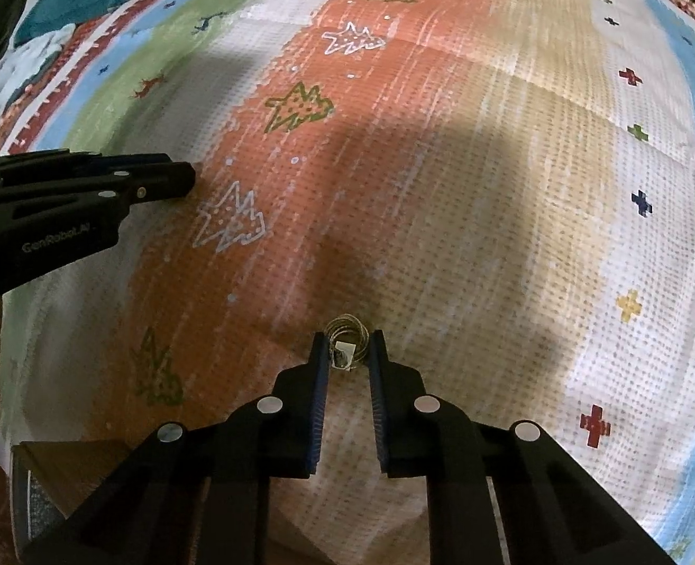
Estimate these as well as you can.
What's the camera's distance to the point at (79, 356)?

approx. 138 mm

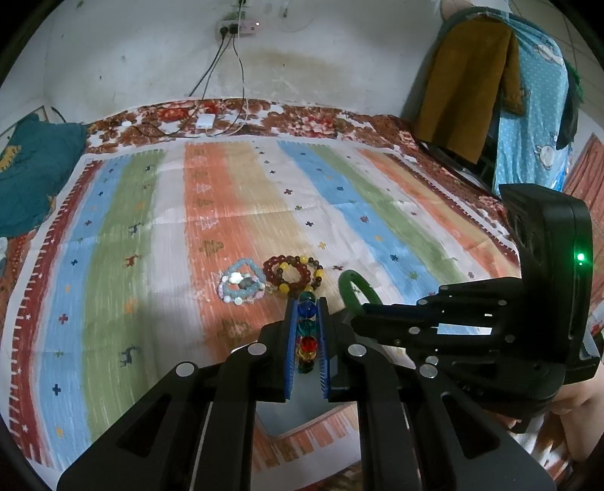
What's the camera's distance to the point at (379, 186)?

approx. 667 mm

